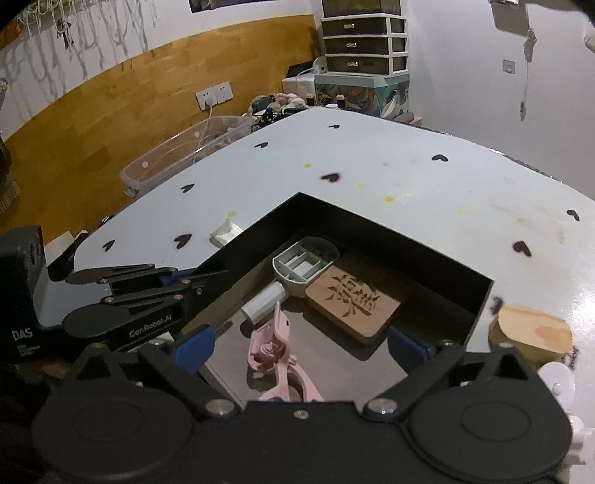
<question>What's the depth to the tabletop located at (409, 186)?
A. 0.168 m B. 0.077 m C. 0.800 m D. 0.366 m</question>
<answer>D</answer>
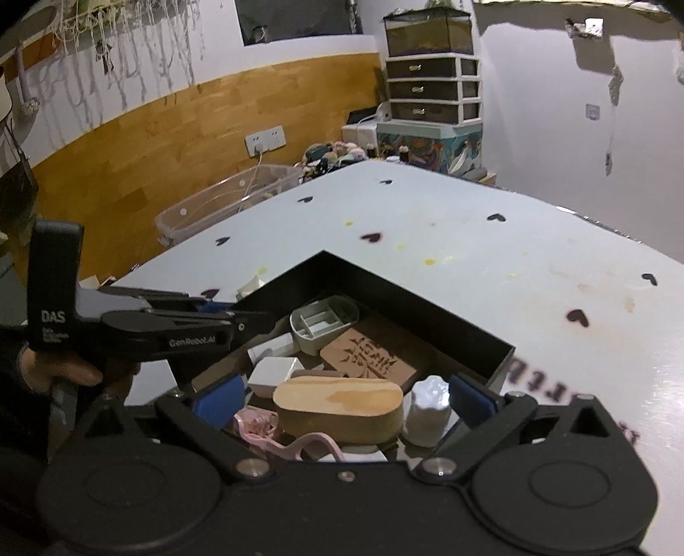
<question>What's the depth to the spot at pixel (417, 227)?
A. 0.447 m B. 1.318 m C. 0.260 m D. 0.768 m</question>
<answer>A</answer>
